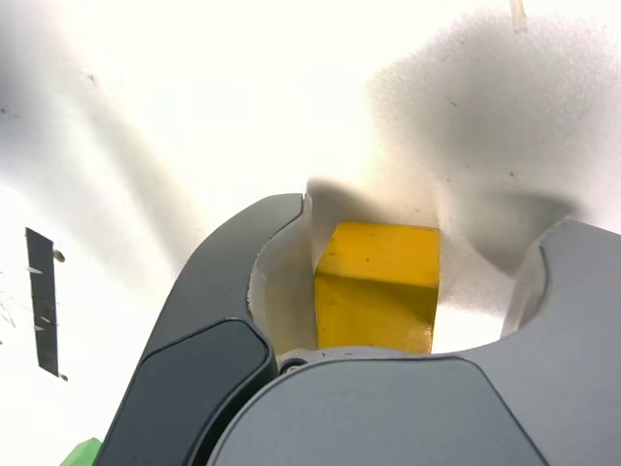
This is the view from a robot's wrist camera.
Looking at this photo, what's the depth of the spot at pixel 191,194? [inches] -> 7.0 in
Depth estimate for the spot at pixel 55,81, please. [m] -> 0.171 m
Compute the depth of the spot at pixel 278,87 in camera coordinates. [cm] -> 14.2 cm
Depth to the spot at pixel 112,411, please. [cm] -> 30.9 cm
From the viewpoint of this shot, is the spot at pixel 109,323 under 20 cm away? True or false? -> False
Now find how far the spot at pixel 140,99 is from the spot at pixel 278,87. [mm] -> 65 mm
